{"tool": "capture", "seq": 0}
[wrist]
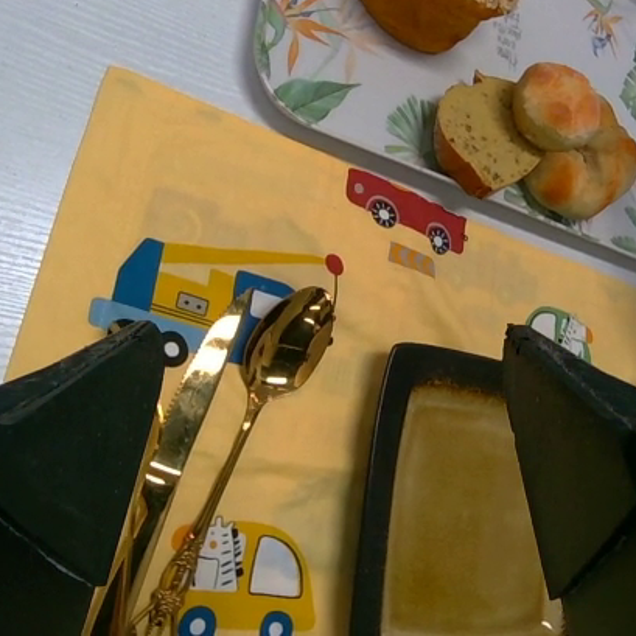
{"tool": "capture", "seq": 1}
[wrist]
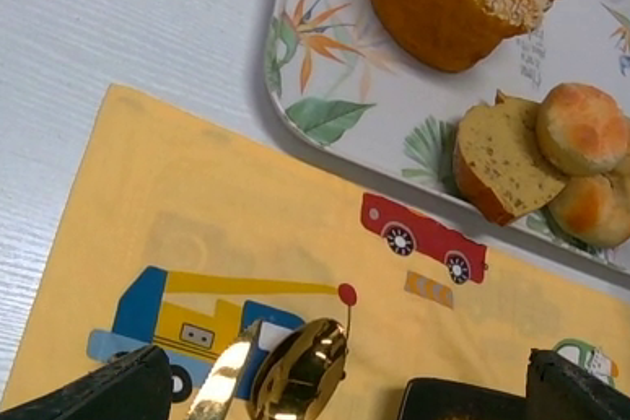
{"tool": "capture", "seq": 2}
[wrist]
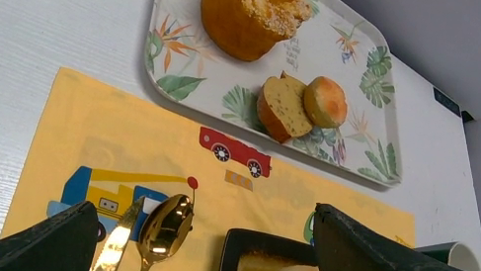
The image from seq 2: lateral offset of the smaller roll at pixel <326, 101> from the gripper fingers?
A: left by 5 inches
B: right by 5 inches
B
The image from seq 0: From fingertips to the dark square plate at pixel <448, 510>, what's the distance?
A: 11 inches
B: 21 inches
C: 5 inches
A
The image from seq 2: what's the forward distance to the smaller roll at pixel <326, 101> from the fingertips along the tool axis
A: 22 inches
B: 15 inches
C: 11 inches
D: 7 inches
C
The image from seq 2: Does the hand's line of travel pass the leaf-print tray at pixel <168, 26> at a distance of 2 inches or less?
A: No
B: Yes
A
